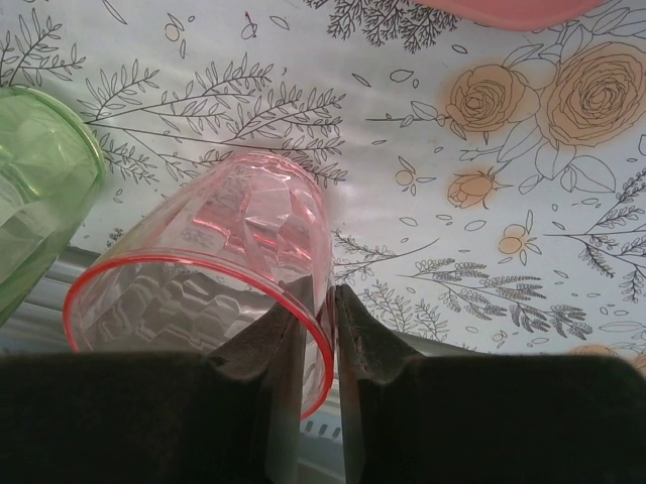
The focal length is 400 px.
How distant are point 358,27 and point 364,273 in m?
0.118

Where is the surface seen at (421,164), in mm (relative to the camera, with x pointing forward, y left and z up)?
(172, -42, 33)

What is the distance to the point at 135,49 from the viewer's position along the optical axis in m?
0.156

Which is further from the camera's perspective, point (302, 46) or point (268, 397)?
point (302, 46)

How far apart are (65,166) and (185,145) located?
1.90 inches

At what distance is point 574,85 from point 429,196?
0.068 meters

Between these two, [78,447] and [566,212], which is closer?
[78,447]

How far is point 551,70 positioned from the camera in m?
0.144

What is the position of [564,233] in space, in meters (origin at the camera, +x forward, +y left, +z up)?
(0.184, -0.112, 0.003)

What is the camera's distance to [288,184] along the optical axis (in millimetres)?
169

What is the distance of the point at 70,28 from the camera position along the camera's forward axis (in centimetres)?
15.4

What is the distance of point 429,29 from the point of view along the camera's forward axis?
141mm

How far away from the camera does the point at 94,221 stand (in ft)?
0.692

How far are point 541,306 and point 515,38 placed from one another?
0.138 m

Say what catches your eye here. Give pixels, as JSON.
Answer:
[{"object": "pink glass", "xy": [232, 262]}]

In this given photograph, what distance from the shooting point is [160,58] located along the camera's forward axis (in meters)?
0.157

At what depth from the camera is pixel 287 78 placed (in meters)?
0.156

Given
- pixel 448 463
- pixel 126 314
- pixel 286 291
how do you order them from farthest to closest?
pixel 126 314 → pixel 286 291 → pixel 448 463
